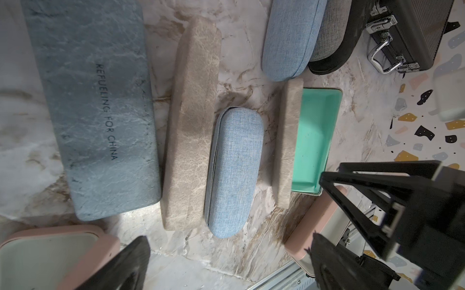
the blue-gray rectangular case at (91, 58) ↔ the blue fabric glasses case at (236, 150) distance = 0.14m
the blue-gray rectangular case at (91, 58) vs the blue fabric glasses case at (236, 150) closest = the blue-gray rectangular case
